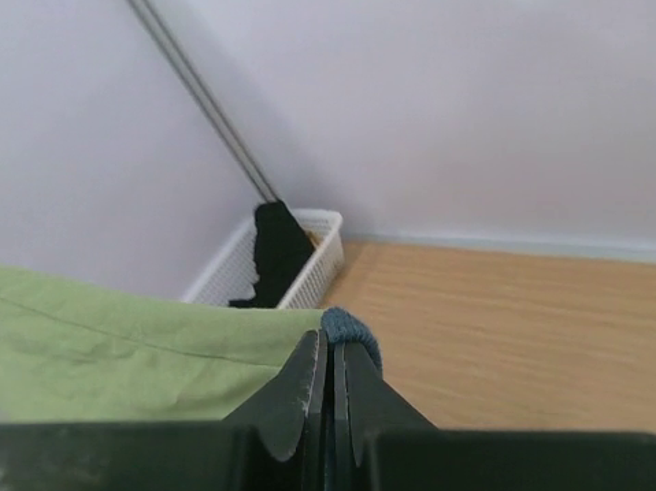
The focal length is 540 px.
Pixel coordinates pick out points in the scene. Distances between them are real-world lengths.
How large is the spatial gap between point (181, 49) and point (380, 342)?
63.0 cm

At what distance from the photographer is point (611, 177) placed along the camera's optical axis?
2.384 feet

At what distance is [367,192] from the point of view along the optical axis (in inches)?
40.19

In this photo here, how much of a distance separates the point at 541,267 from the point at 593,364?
0.193 metres

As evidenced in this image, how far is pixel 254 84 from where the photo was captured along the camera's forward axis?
963mm

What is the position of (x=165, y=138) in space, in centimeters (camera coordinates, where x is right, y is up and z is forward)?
(-29.8, 19.5, 99.8)

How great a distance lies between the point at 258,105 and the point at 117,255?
0.369 metres

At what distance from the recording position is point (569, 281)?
801 millimetres

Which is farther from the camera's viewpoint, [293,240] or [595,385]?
[293,240]

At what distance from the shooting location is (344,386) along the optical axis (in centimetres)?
9.5

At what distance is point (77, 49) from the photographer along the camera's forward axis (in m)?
0.865

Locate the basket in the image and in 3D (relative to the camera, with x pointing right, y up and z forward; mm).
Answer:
(319, 246), at (-15, -3, 969)

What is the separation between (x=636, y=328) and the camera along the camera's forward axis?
0.699m

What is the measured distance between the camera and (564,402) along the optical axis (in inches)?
26.45

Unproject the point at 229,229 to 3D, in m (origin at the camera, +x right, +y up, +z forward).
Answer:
(-0.206, 0.033, 1.132)

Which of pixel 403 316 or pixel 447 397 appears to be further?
pixel 403 316

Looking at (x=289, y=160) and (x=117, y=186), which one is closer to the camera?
(x=117, y=186)

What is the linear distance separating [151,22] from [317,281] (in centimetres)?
53.3
